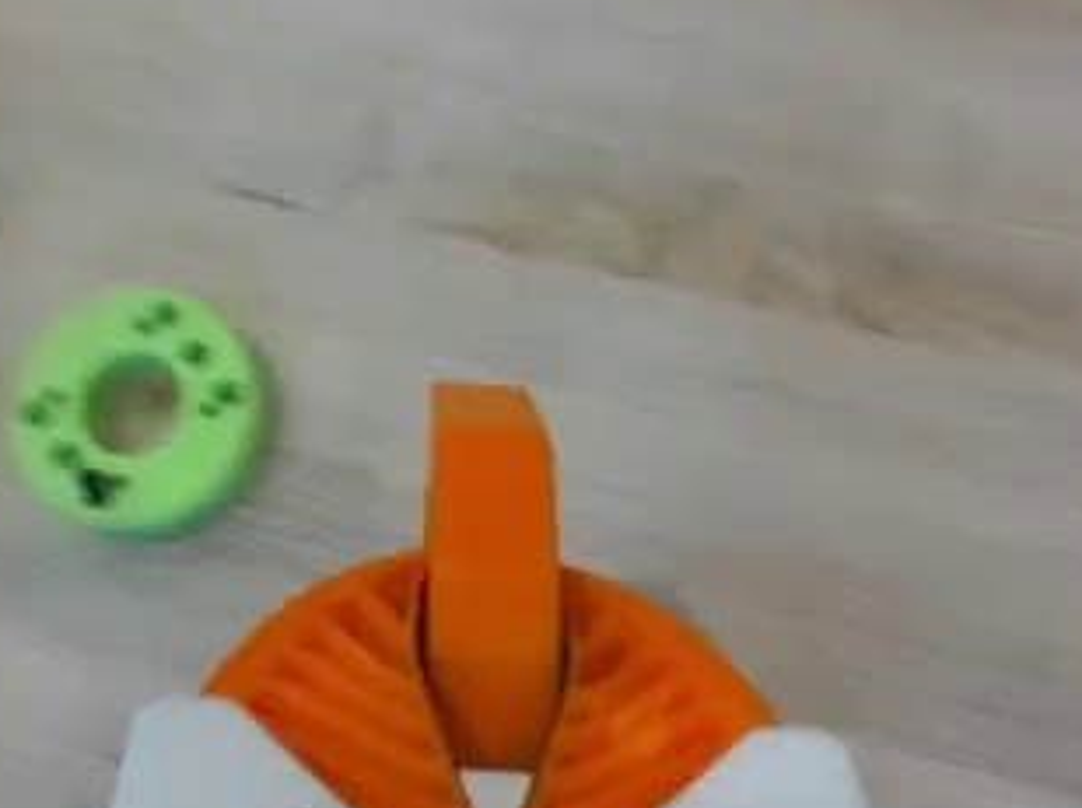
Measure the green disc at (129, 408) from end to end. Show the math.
True span: about 9.2 cm
Opposite edges: (17, 381), (262, 442)
Span in pixels = sqrt((262 - 17)^2 + (442 - 381)^2) = 252 px
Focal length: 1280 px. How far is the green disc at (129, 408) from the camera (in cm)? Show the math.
Distance = focal length * true span / span in pixels = 1280 * 9.2 / 252 = 46.7 cm
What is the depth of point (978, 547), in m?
0.42
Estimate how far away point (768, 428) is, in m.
0.44
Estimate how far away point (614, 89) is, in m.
0.48
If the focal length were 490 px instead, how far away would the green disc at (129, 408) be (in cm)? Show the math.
Distance = focal length * true span / span in pixels = 490 * 9.2 / 252 = 17.9 cm
